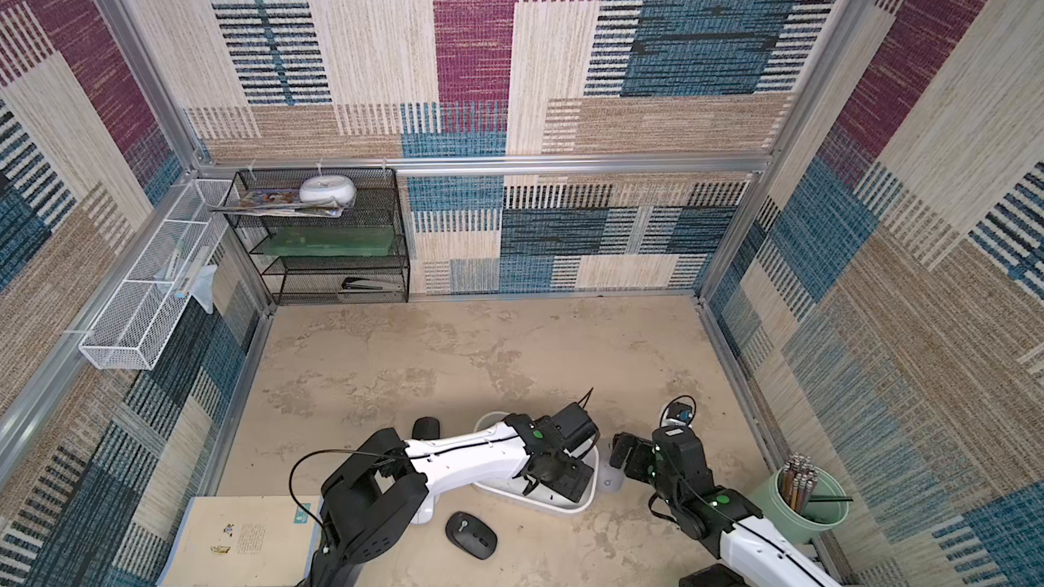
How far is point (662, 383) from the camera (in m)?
1.052
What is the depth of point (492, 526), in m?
0.856
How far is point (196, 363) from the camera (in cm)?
96.1
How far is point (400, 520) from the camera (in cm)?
47.9
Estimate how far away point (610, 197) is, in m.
1.053
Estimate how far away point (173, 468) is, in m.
0.875
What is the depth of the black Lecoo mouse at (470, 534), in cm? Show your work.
Real size ≈ 10.2 cm
Endpoints: (445, 520), (495, 548)
Apparent size = √((495 − 445)² + (548 − 520)²) = 57 px
Focal length ≈ 460 px
Distance from the camera = focal length × real size ÷ apparent size = 460 × 10.2 ÷ 57 = 82.3 cm
